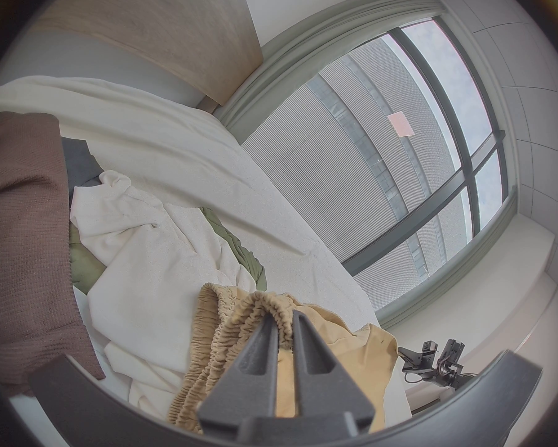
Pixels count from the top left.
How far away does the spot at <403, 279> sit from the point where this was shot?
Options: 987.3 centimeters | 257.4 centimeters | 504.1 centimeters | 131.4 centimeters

131.4 centimeters

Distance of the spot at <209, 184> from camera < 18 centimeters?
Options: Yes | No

No

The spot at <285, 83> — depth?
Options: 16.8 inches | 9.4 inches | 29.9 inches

29.9 inches

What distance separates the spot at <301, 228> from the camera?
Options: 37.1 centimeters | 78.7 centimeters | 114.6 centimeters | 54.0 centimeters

78.7 centimeters

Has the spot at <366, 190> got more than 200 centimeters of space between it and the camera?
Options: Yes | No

No

